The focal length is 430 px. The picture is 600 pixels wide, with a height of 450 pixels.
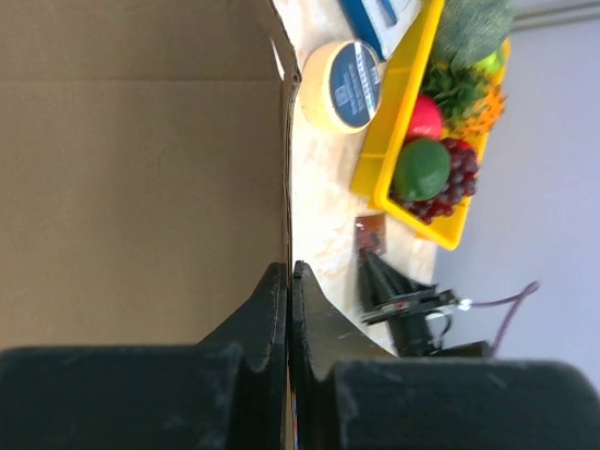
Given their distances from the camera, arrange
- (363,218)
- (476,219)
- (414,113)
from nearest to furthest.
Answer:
(414,113), (363,218), (476,219)

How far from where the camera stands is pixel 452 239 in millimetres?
686

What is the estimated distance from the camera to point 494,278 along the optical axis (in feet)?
2.506

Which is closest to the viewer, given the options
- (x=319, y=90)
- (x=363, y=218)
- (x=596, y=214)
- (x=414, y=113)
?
(x=319, y=90)

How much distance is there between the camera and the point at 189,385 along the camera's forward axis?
0.106ft

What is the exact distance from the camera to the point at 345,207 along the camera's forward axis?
0.570 m

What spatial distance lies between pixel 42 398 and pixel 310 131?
48.7 cm

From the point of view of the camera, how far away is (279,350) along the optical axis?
0.255 feet

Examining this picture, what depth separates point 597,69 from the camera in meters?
0.682

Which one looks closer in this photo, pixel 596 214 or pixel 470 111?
pixel 470 111

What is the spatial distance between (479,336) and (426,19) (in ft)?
1.783

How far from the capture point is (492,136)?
0.784 metres

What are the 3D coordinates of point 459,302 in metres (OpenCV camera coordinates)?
(0.237, 0.115, 0.641)

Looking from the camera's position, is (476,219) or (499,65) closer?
(499,65)

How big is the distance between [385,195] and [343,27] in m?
0.211

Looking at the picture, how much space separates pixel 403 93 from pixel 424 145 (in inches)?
3.14

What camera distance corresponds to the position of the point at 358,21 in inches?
19.80

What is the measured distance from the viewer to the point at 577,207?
27.06 inches

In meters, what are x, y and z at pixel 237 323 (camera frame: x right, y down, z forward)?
(-0.013, 0.021, 0.091)

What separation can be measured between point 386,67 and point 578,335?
1.677 ft

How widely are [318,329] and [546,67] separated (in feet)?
2.706

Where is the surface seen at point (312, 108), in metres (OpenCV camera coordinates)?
(0.014, -0.131, 0.476)
